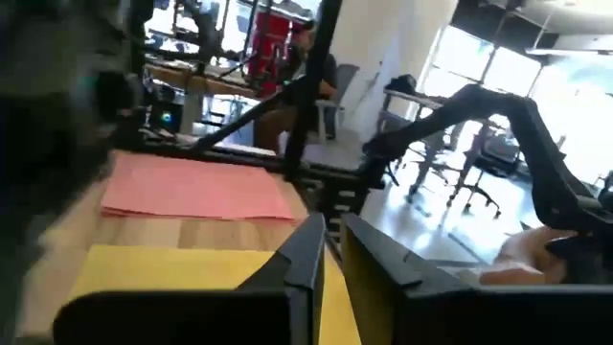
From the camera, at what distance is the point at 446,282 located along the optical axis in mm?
62

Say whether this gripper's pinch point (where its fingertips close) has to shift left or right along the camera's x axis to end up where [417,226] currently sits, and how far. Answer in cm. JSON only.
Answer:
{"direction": "right", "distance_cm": 93.1}

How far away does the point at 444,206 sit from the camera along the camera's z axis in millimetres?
3411

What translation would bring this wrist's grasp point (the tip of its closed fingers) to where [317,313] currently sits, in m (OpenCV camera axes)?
(-0.008, 0.012, -0.040)

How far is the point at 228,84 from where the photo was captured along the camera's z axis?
91.50 inches

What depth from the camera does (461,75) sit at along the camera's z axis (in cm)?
448.8

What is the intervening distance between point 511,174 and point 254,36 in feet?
10.763

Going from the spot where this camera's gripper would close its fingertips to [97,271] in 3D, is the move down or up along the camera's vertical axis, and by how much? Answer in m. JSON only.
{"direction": "down", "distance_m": 0.086}

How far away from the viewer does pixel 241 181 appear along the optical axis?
2.150 feet

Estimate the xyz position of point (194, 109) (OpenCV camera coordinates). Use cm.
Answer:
(-91.2, -52.5, 247.7)

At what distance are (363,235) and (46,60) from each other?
172mm

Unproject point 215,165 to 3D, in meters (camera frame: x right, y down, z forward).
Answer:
(-0.208, -0.022, 0.696)

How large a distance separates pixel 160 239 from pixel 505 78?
544.5 cm

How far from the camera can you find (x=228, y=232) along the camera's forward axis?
47.3 cm

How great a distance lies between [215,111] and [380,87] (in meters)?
2.218

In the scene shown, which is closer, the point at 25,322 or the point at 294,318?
the point at 294,318

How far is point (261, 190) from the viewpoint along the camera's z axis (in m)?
0.641

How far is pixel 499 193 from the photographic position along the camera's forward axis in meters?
3.622

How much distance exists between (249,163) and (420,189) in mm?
3245

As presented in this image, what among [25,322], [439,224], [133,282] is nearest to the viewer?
[25,322]

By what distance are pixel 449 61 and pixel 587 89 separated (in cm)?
179.8

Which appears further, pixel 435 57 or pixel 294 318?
pixel 435 57

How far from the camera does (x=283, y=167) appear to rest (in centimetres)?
77.3

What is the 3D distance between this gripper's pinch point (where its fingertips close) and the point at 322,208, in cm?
73.0

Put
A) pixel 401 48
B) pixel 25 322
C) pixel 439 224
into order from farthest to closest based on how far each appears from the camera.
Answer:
pixel 401 48 > pixel 439 224 > pixel 25 322

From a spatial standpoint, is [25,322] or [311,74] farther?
[311,74]

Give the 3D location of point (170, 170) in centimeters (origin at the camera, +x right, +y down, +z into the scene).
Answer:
(-27.4, -1.0, 61.5)
